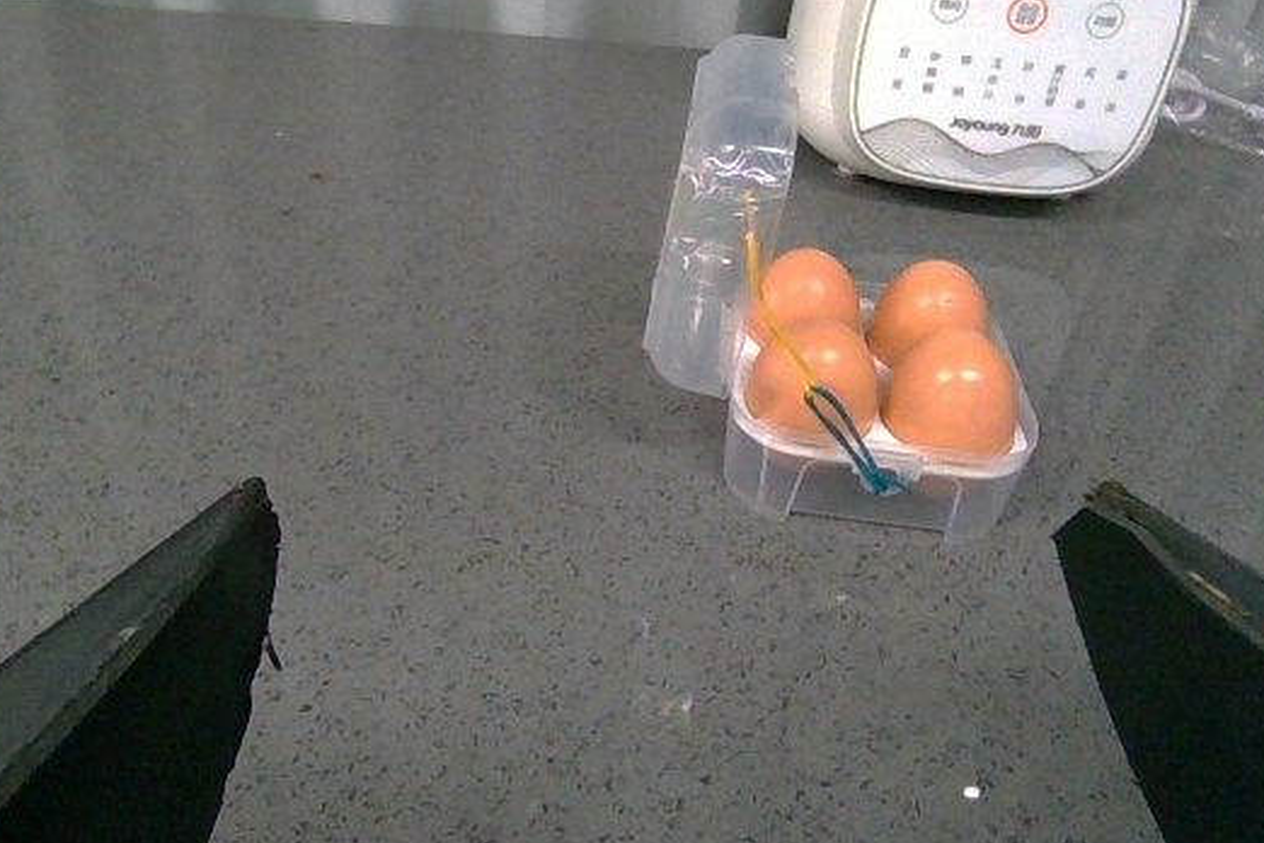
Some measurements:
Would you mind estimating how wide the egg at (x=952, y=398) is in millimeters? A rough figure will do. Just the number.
39
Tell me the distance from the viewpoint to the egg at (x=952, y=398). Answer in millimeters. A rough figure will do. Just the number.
306
